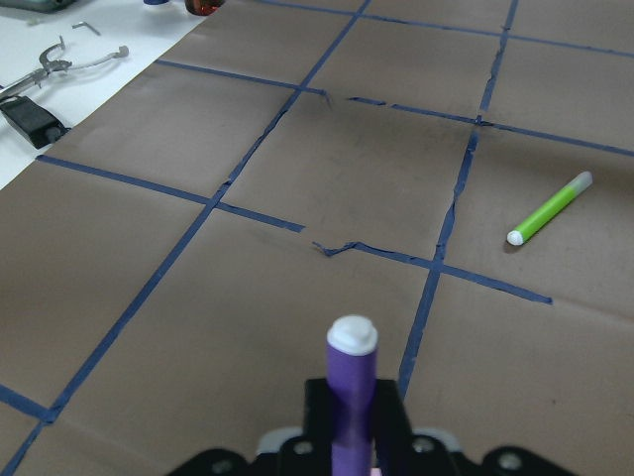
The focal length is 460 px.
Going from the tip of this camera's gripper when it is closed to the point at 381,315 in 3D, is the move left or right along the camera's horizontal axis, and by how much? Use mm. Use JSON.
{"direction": "right", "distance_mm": 40}

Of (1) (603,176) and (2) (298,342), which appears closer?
(2) (298,342)

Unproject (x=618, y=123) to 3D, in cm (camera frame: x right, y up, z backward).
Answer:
(36.2, 13.9, -55.5)

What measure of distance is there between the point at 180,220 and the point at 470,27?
0.554 m

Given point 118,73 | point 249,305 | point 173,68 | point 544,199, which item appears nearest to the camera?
point 249,305

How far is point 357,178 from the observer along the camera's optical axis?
50.5 cm

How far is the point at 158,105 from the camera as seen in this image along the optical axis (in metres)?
0.609

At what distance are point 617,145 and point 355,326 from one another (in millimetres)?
524

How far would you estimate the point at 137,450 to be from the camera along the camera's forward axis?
0.328 meters

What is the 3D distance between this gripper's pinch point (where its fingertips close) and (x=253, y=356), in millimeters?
225

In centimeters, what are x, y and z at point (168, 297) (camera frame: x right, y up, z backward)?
(-13.7, -5.3, -41.2)

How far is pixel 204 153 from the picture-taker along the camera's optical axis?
54.2 centimetres

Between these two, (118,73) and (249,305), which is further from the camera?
(118,73)

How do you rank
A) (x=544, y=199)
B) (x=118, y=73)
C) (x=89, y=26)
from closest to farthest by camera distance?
1. (x=544, y=199)
2. (x=118, y=73)
3. (x=89, y=26)

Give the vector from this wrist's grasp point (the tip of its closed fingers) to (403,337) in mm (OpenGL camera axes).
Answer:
(56, -24, -219)

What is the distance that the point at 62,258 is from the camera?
0.444 metres

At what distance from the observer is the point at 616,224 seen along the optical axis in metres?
0.451

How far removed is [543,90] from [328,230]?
0.371m

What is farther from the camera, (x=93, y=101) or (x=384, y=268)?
(x=93, y=101)

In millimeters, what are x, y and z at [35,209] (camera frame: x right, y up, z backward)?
(-306, 30, -489)

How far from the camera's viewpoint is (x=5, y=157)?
654 millimetres

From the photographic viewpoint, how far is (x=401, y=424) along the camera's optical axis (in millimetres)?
127

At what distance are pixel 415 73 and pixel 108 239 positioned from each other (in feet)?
1.486

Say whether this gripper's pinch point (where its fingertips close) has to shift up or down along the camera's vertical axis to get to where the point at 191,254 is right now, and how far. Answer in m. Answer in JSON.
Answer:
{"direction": "up", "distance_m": 0.042}

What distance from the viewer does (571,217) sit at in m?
0.459

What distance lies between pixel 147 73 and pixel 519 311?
585 mm

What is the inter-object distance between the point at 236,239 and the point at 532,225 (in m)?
0.287
